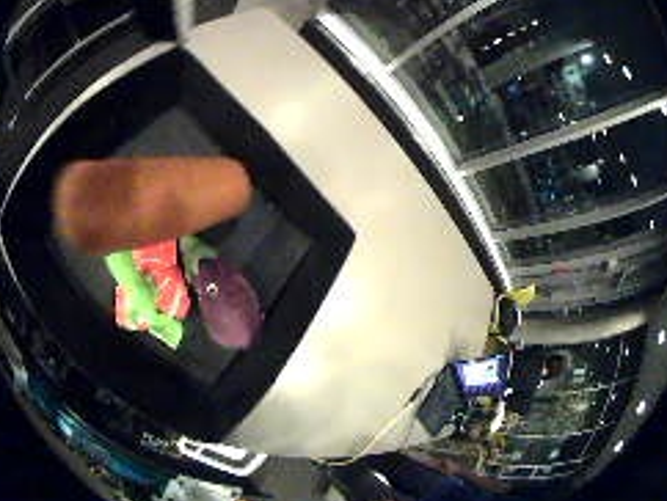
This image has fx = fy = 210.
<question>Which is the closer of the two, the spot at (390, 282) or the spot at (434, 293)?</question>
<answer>spot at (390, 282)</answer>
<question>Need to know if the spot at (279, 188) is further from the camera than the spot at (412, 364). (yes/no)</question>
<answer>No</answer>
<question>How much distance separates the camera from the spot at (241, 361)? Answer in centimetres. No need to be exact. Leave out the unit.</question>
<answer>30</answer>
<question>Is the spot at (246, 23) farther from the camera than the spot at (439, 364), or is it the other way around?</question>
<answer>spot at (439, 364)</answer>
